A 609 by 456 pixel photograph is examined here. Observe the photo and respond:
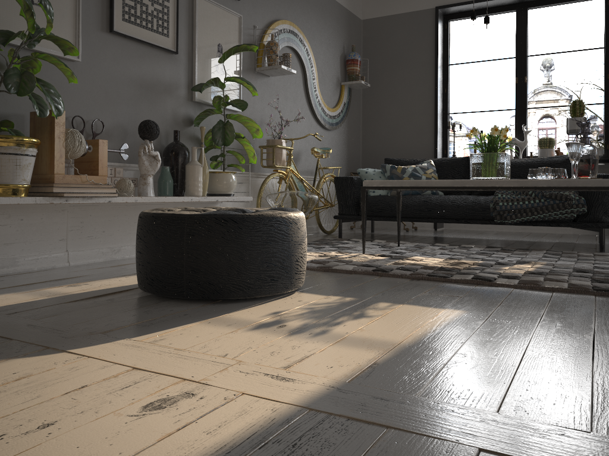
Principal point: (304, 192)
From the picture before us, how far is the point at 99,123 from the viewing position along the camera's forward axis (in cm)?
316

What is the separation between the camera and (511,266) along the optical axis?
294 cm

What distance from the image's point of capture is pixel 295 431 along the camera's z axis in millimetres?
915

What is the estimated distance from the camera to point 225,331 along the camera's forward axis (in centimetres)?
158

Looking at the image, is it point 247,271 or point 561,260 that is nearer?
point 247,271

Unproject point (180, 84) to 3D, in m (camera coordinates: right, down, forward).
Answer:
(-0.89, -0.78, 3.77)

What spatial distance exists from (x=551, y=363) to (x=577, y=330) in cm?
39

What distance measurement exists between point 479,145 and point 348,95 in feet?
9.97

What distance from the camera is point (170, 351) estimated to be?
136 centimetres

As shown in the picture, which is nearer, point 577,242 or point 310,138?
point 577,242

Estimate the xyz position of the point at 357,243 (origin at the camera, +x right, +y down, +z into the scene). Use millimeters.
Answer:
(421, 414, 4209)

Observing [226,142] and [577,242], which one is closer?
[226,142]

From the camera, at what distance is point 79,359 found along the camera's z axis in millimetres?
1299

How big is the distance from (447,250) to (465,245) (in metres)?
0.40

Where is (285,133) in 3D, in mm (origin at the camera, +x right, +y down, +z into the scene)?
(-185, -558, 5032)

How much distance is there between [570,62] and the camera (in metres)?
33.2

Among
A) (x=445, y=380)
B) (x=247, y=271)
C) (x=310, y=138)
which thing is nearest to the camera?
(x=445, y=380)

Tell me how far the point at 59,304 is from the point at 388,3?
5644mm

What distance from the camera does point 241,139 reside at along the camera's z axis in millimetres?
3902

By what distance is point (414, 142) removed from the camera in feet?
20.7

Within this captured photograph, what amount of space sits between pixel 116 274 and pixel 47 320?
96 cm

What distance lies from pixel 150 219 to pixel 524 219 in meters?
3.04

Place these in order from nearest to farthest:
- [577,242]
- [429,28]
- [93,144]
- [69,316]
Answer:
[69,316], [93,144], [577,242], [429,28]
